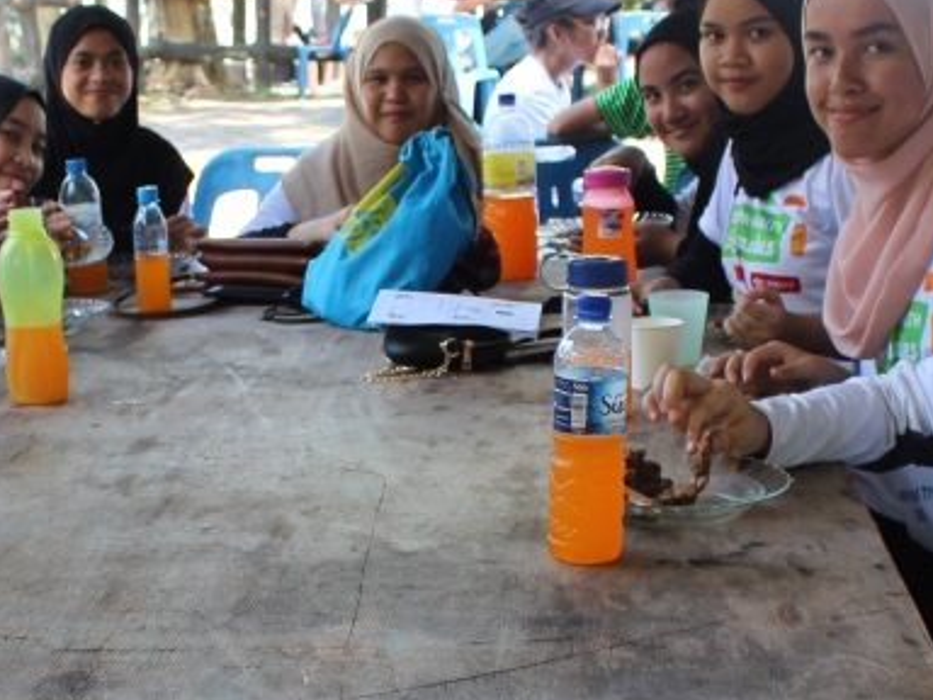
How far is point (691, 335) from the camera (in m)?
3.180
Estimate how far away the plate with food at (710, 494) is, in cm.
232.7
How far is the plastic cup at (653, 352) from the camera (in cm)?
293.9
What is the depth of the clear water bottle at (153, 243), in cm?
397.3
